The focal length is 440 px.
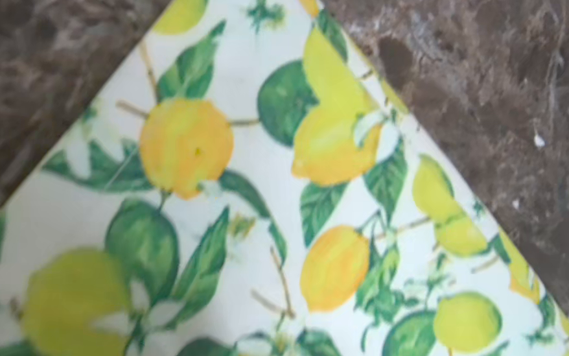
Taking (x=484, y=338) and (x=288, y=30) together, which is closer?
(x=288, y=30)

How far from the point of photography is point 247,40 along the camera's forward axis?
0.122m

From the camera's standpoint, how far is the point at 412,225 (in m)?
0.153

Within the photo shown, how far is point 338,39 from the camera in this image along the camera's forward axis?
0.464ft

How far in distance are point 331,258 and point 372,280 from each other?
0.018 metres

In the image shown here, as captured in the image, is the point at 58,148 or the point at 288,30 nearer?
the point at 58,148

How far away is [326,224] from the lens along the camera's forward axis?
13.2 centimetres

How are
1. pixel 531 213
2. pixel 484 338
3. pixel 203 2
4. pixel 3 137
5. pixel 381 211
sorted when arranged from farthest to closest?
pixel 531 213 → pixel 484 338 → pixel 381 211 → pixel 203 2 → pixel 3 137

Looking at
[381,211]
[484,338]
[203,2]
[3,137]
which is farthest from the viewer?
[484,338]

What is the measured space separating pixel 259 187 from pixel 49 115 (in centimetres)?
5.6

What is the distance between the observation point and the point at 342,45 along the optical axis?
14.2 cm

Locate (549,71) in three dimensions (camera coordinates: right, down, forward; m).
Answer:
(0.115, -0.044, 0.212)

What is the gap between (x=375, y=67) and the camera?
0.152 m

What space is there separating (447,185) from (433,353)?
0.054m

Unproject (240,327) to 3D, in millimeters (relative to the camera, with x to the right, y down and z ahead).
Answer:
(-12, 37, 114)

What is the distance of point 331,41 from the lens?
0.140 m

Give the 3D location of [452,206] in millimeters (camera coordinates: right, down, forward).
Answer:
(58, 10, 166)

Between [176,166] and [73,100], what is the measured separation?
29 mm

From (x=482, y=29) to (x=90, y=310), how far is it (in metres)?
0.174

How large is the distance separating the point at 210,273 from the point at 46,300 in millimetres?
39

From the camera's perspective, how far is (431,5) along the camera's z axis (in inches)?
6.71

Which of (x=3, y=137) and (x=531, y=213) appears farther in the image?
(x=531, y=213)

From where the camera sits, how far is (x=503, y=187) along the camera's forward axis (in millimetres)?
187
